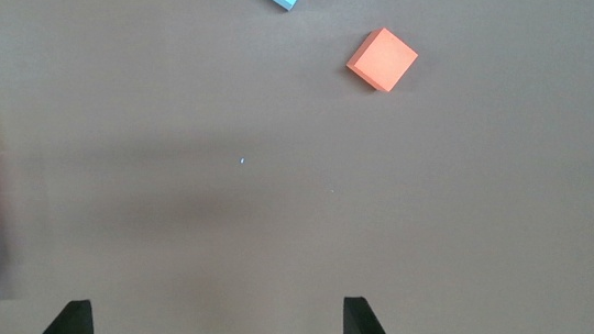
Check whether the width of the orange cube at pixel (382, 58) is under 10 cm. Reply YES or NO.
YES.
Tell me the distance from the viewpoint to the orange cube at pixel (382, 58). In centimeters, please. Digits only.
55.9
